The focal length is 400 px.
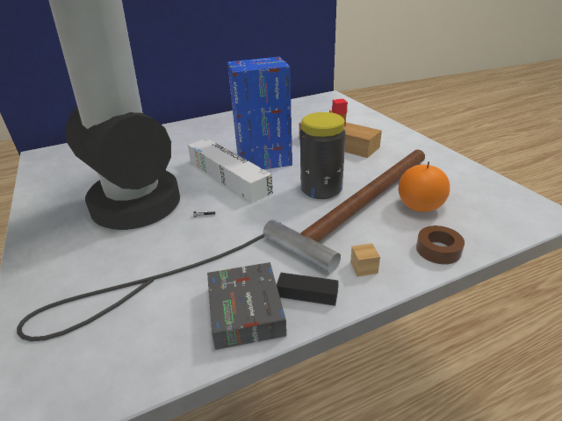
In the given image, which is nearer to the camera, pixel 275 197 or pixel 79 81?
pixel 79 81

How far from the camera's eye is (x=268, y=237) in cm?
54.2

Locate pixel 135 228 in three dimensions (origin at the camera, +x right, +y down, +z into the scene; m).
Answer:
(-0.213, 0.026, 0.587)

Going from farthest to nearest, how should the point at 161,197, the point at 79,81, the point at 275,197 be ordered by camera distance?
the point at 275,197 → the point at 161,197 → the point at 79,81

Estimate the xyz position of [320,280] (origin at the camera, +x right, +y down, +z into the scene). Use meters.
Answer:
(0.046, 0.080, 0.460)

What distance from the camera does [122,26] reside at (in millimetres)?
492

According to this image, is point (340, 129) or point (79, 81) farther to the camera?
point (340, 129)

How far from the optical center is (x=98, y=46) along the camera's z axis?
0.48m

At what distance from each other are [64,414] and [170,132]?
631 mm

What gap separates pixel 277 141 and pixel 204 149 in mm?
132

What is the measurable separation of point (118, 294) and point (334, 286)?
0.841ft

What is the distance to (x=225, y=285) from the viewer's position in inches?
17.56

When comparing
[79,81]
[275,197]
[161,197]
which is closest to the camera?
[79,81]

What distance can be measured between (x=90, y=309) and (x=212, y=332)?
167 millimetres

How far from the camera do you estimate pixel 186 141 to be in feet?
2.75

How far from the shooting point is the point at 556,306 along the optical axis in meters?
1.29

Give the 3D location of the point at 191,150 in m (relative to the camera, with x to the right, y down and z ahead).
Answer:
(-0.162, -0.110, 0.729)

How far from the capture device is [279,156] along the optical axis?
0.71m

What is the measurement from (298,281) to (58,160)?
1.939 ft

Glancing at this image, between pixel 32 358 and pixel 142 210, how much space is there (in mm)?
230

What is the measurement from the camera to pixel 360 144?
29.06 inches

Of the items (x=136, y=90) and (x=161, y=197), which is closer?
(x=136, y=90)

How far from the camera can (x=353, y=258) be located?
49.4 centimetres
